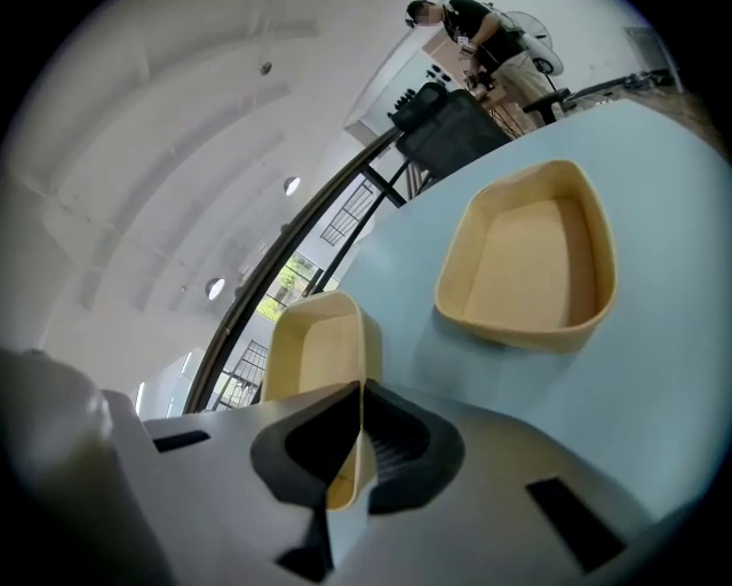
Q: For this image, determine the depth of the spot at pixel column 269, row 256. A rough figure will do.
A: roughly 58 cm
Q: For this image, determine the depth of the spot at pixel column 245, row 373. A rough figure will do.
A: roughly 397 cm
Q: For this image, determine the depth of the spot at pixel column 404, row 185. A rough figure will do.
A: roughly 298 cm
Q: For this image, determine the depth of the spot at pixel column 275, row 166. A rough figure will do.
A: roughly 393 cm
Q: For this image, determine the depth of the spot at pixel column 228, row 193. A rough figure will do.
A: roughly 313 cm
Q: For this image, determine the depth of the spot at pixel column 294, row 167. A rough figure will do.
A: roughly 427 cm
